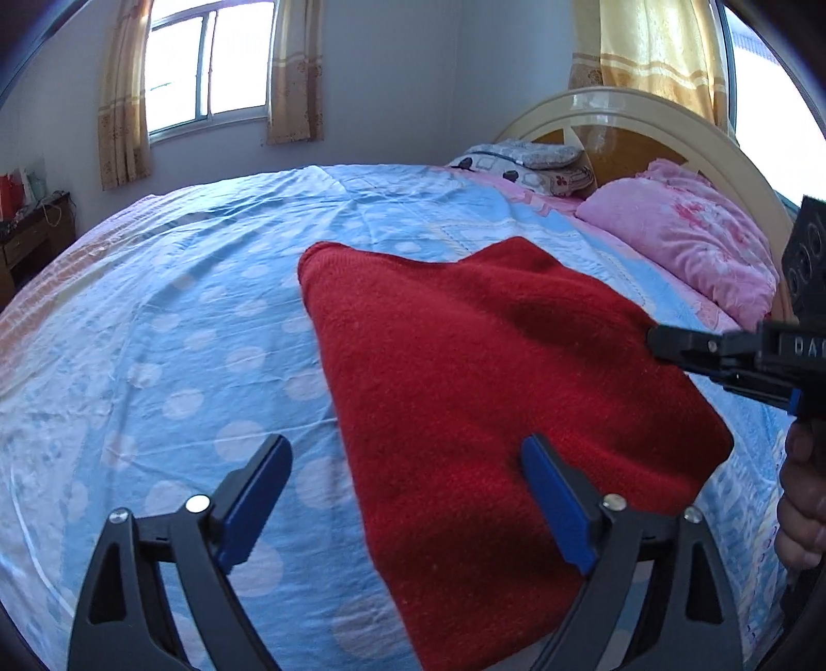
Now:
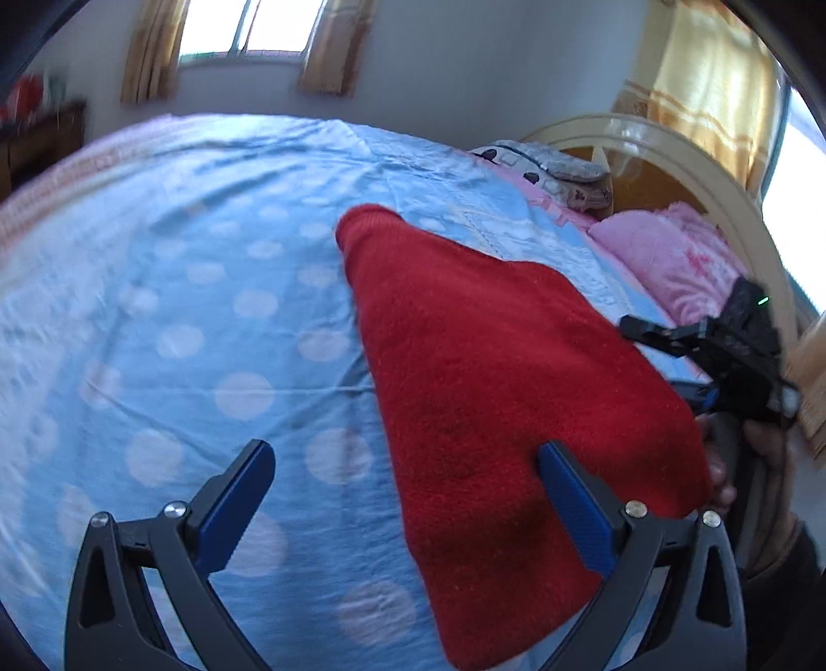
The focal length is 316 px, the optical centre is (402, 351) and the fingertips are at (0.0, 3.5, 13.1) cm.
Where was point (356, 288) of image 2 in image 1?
[316, 323]
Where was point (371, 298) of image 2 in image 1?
[329, 329]
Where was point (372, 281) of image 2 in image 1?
[329, 313]
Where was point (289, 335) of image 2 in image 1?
[277, 381]
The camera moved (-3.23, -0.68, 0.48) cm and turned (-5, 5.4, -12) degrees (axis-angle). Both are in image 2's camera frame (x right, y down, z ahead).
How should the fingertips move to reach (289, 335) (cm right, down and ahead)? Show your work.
In image 1: (277, 381)
Lens distortion: too large to triangulate
Estimated depth ~ 17.7 cm
Right of the camera ~ -6.6 cm
Down from the camera ~ -1.0 cm
Offset = (right, down, depth) - fingertips = (-6.6, -1.0, 17.7) - (0.0, 3.5, 13.1) = (-6.6, -4.5, 4.6) cm
Is that point where the fingertips would close? no
